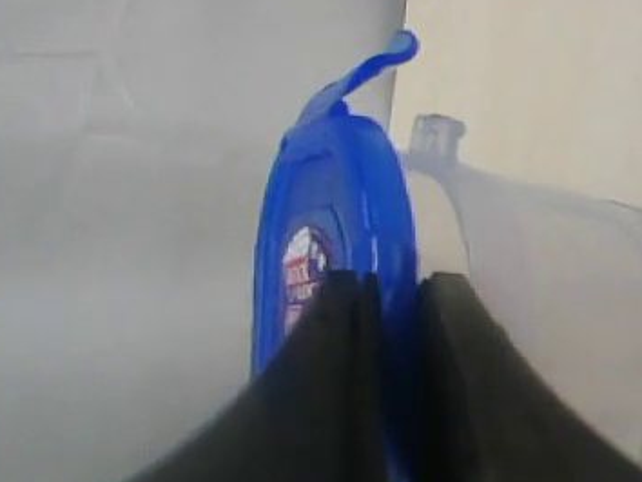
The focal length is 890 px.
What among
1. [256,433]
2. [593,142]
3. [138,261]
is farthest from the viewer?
[138,261]

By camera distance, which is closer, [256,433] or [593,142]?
[256,433]

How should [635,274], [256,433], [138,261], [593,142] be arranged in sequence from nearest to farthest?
[256,433]
[635,274]
[593,142]
[138,261]

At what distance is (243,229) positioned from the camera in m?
0.55

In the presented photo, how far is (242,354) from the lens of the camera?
0.56 m

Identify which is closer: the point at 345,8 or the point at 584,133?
the point at 584,133

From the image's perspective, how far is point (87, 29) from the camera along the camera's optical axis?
20.25 inches

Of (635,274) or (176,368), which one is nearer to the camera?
(635,274)

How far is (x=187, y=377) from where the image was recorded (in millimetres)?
553

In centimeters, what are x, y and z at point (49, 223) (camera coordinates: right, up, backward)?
(-15.0, 1.1, -51.9)

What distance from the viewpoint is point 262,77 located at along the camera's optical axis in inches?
21.58

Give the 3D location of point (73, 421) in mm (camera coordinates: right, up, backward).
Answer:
(-137, -99, -535)

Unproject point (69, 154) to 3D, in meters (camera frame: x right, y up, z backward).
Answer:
(-0.140, 0.049, -0.518)

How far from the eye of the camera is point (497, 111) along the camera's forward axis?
0.45 m

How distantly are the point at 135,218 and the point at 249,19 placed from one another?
13.7cm

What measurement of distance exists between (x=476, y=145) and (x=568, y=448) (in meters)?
0.41

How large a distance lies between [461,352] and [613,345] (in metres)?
0.07

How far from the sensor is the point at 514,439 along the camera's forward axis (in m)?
0.08

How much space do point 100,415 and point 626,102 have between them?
346mm

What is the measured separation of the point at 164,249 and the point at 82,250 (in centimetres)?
4.5

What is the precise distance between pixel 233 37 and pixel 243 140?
63mm

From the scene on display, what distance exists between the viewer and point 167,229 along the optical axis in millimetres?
539

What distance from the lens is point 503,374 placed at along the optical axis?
93mm
